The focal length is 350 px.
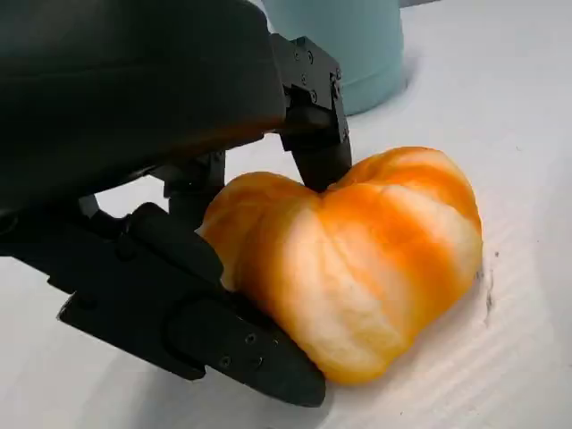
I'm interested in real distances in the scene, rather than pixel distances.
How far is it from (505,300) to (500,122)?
0.104m

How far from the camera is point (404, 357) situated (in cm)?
11.6

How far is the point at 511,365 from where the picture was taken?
103 mm

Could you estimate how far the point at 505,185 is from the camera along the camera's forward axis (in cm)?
15.0

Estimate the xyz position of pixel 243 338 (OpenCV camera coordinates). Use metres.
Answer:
(-0.012, 0.031, 0.090)

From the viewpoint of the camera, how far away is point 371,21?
189mm

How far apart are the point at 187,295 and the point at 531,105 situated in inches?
7.57

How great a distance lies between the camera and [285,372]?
96 millimetres

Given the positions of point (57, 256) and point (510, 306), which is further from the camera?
point (510, 306)

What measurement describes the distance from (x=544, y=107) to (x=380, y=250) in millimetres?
141

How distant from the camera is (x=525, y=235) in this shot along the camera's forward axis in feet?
0.428

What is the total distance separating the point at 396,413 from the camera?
0.345 feet

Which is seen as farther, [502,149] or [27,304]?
[27,304]

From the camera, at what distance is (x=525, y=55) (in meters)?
0.213

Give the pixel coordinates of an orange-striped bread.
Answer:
[357, 254]

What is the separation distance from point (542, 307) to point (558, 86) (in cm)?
13.6

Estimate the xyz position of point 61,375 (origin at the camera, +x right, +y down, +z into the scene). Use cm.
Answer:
(-10.9, 7.7, 16.6)

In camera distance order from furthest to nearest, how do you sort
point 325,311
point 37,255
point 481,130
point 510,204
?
1. point 481,130
2. point 510,204
3. point 325,311
4. point 37,255
